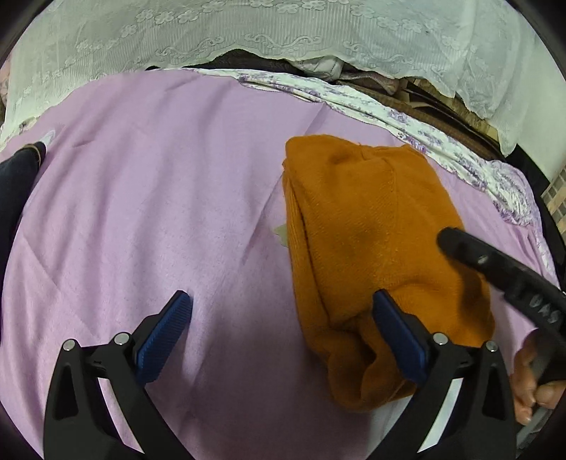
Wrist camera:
3D distance between the purple sheet at (141, 195) and the orange knit garment at (371, 247): 17 centimeters
lens-to-orange knit garment at (371, 247) distance: 11 centimeters
range to the purple sheet at (141, 195): 14 centimeters
the surface at (125, 127) depth (from camera): 19 centimeters
the surface at (154, 270) camera range: 11 centimeters
straight-line distance the surface at (327, 175) to the surface at (113, 102): 34 centimeters
